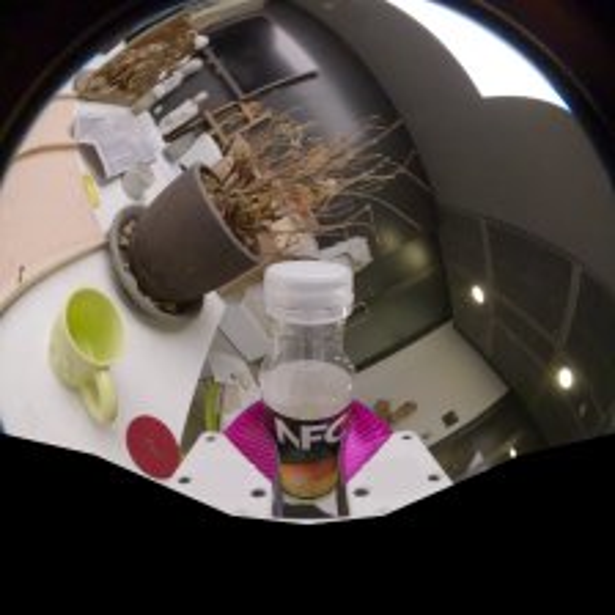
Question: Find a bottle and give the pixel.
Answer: column 308, row 372

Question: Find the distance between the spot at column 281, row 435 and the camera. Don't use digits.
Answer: ten centimetres

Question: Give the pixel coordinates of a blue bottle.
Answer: not in this picture

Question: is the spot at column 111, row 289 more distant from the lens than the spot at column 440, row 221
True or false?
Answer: false

